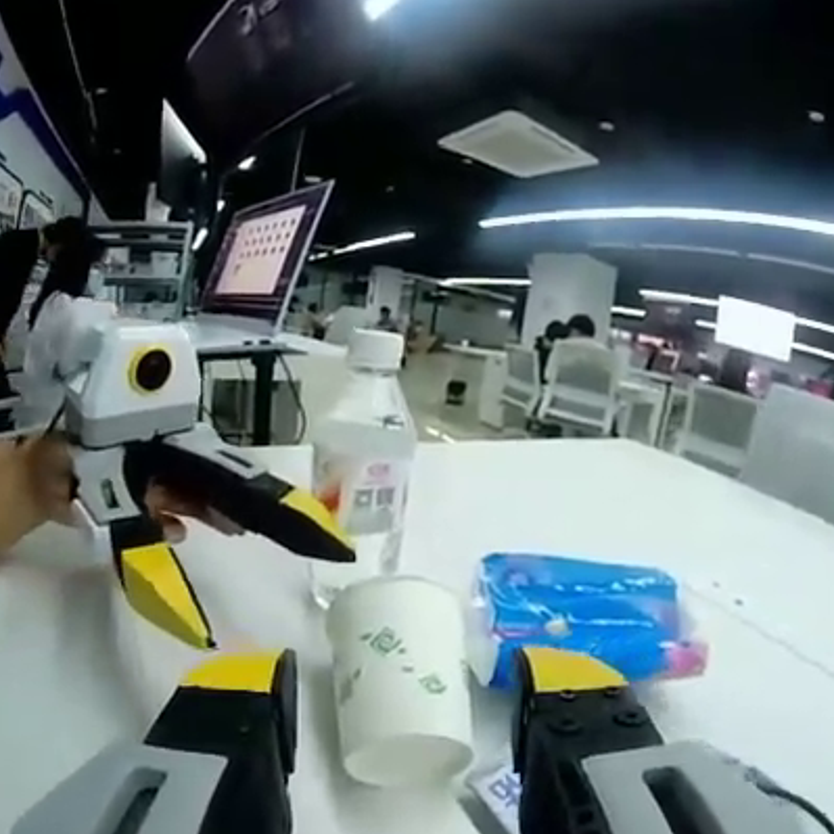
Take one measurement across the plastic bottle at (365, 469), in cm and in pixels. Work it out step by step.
Real span ≈ 5.2 cm
Edge pixels: (315, 467), (409, 471)
Span in pixels = √((409 - 315)² + (471 - 467)²) = 94 px
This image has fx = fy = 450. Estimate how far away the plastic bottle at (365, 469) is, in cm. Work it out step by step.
Depth = focal length × real span / span in pixels = 450 × 5.2 / 94 = 24.9 cm
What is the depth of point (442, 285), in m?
5.089
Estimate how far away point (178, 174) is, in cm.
103.5
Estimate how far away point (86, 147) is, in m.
2.665
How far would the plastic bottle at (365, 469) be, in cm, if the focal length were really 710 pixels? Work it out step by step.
Depth = focal length × real span / span in pixels = 710 × 5.2 / 94 = 39.3 cm
